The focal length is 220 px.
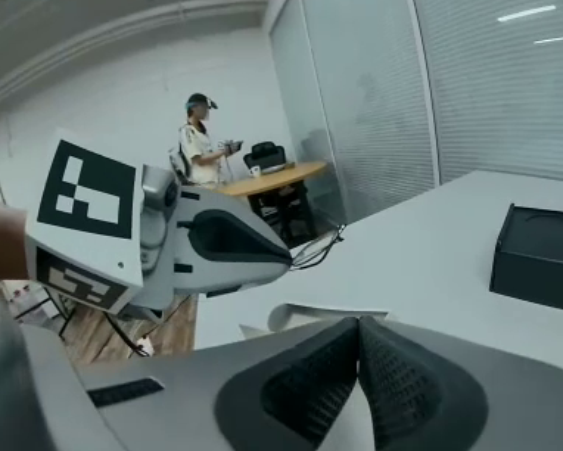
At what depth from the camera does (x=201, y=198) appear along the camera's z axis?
0.679 ft

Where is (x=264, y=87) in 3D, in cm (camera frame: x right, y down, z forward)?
(-33.2, -190.3, 290.6)

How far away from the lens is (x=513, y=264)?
18.1 cm

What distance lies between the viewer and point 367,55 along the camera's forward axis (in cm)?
105.9

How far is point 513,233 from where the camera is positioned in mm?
200

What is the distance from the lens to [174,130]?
290.7cm

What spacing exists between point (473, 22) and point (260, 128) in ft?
9.483

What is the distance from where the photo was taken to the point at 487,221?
353 mm

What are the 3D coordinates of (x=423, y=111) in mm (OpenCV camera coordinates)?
(648, -556, 834)

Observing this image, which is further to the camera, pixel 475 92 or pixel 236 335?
pixel 475 92

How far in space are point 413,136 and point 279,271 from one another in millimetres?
1130

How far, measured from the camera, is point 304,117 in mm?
2367

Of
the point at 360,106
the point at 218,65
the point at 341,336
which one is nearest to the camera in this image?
the point at 341,336

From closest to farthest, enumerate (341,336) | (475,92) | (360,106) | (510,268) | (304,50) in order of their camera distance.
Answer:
1. (341,336)
2. (510,268)
3. (475,92)
4. (360,106)
5. (304,50)

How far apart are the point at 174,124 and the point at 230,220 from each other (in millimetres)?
3295

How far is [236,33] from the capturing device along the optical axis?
2618mm

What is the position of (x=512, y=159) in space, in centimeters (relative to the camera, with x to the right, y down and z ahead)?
(80.4, -23.5, 49.7)

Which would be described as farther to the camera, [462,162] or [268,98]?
[268,98]

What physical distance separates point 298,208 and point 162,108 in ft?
7.417

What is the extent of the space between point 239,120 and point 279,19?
54.44 inches

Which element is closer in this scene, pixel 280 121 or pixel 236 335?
pixel 236 335

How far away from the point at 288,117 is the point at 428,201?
9.210 feet

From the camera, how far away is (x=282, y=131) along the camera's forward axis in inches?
123.11
